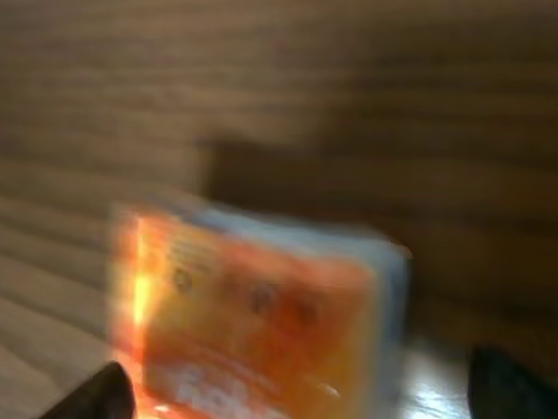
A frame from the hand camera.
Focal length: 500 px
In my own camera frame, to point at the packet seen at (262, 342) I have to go up.
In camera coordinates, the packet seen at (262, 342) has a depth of 8.6cm.
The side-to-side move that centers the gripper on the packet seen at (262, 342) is 0.4cm left.
